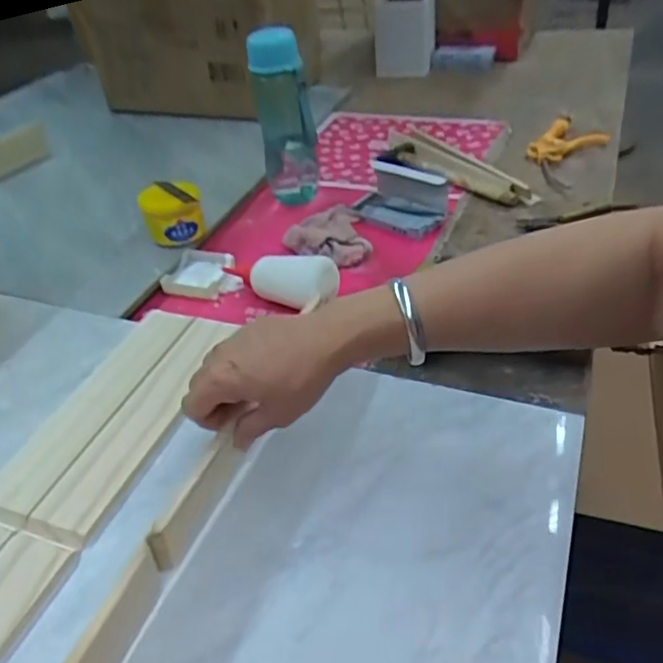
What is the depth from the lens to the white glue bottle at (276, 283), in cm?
71.9
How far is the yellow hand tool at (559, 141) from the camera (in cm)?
96.3
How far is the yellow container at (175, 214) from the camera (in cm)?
80.9
